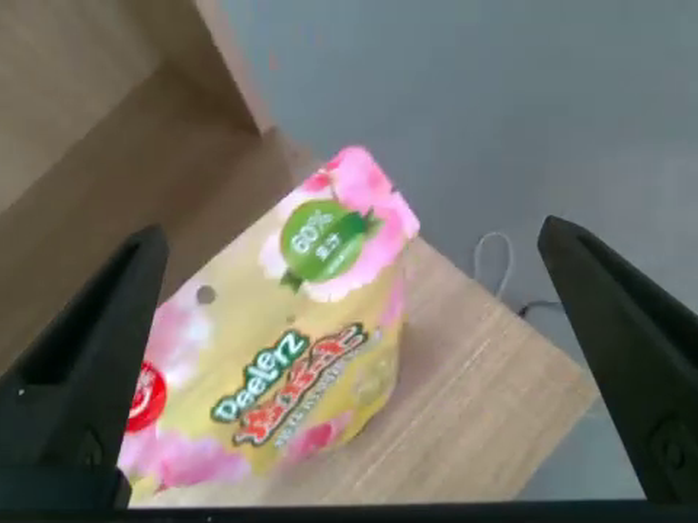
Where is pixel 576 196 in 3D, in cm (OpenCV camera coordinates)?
(54.7, -15.7, 118.6)

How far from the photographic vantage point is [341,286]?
0.200 m

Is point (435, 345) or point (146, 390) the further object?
point (435, 345)

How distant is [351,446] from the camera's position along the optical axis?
0.335m

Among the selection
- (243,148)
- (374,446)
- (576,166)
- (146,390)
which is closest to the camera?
(146,390)

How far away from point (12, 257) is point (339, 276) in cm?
36.6

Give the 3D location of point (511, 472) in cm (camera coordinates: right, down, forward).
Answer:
(10.7, 14.1, 32.4)

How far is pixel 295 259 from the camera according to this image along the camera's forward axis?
0.191m

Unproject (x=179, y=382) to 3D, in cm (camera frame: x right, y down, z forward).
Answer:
(-6.7, 4.8, 18.3)

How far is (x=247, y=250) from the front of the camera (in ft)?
0.610

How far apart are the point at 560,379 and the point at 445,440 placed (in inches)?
3.60

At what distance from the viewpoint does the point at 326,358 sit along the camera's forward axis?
0.219 m

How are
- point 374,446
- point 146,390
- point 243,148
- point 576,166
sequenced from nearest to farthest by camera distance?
point 146,390 < point 374,446 < point 243,148 < point 576,166

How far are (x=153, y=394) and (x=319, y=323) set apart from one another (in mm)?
72

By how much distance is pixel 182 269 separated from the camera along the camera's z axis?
0.392 meters

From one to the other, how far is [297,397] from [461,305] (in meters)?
0.180

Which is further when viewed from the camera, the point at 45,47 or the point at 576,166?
the point at 576,166

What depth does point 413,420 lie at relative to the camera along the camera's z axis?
338 millimetres

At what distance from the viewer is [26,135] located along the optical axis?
41.2cm

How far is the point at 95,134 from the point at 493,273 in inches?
35.64

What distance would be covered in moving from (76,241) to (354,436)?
296 millimetres

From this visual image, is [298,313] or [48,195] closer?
[298,313]

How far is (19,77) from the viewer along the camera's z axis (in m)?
0.378
